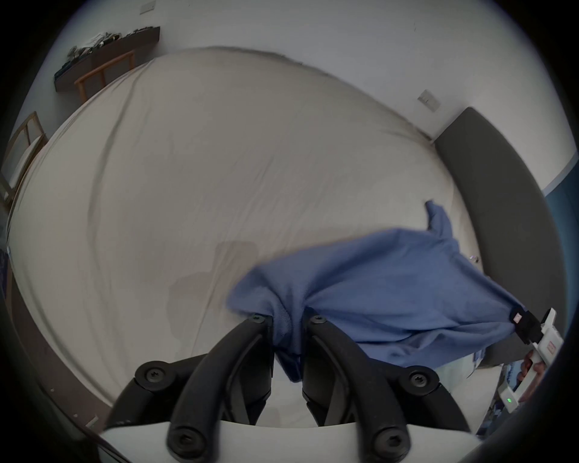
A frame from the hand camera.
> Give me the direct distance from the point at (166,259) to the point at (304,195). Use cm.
21 centimeters
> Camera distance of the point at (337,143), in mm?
361 millimeters
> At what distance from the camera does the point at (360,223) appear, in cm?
28 centimeters
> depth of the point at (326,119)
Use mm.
400 millimeters
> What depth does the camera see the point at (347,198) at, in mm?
292 millimeters
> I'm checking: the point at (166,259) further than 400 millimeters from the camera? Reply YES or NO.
NO
